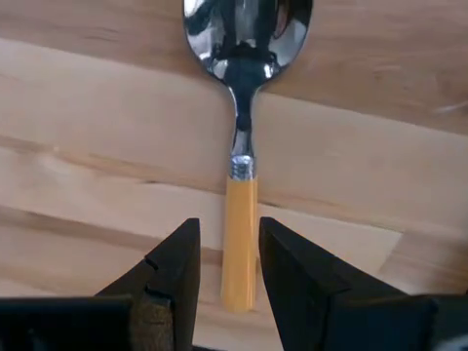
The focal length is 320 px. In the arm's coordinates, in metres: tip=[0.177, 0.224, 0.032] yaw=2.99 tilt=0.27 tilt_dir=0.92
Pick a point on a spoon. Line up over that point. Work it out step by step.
Spoon: pixel (241, 146)
Going straight down, the gripper lands at: (235, 168)
Error right in the picture ~ 0.002 m
Error up in the picture ~ 0.009 m
Picture right, in the arm's axes = (cos(yaw), sin(yaw)) = (cos(2.99), sin(2.99)) = (-0.989, 0.151)
Picture up, in the arm's axes = (-sin(yaw), cos(yaw)) = (-0.151, -0.989)
Move = error right * picture right + error up * picture up = 0.002 * (-0.989, 0.151) + 0.009 * (-0.151, -0.989) = (-0.003, -0.009) m
New position = tip + move = (0.177, 0.224) + (-0.003, -0.009) = (0.174, 0.215) m
Distance to move = sqrt((-0.003)**2 + (-0.009)**2) = 0.009 m
Lined up before the move (within 0.02 m)? 0.009 < 0.02, so yes
